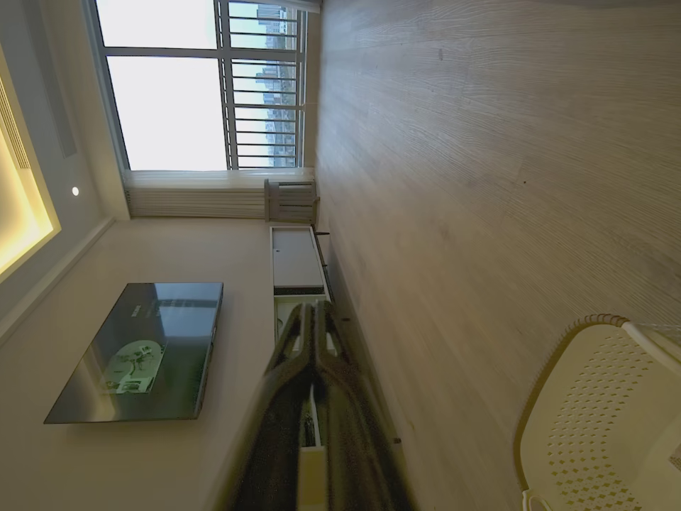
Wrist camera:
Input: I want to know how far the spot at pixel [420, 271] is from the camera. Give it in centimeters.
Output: 122.7 cm from the camera.
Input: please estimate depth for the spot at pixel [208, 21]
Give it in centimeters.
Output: About 370.9 cm.
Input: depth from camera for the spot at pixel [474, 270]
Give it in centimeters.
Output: Depth: 90.5 cm.
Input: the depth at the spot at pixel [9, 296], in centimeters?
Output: Maybe 258.8 cm.
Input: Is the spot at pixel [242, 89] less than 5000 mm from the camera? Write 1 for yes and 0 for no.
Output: 1
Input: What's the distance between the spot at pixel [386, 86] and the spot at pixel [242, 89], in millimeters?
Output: Roughly 3012 mm.
